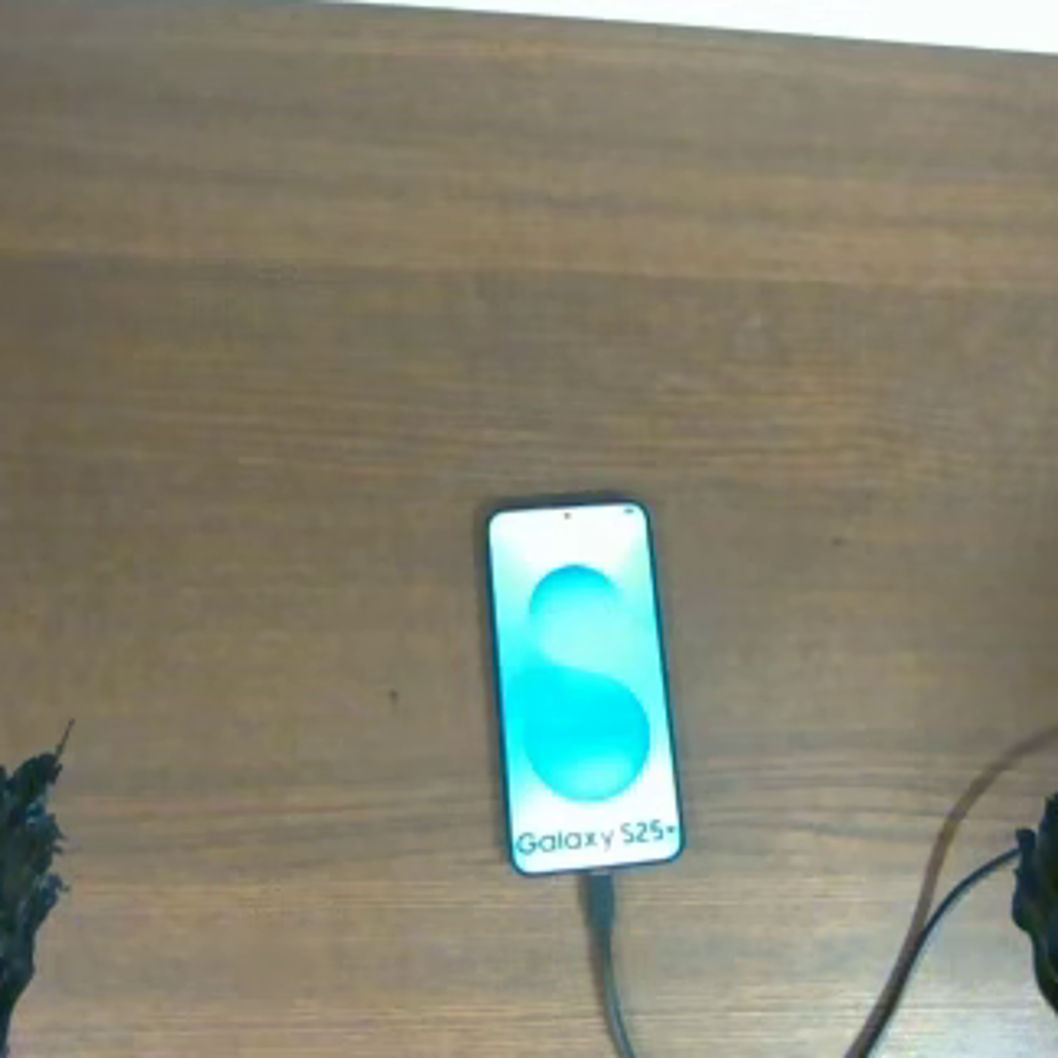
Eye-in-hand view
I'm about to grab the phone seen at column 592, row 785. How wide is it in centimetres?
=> Approx. 7.4 cm
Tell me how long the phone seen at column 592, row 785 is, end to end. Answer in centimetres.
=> Approx. 15.9 cm
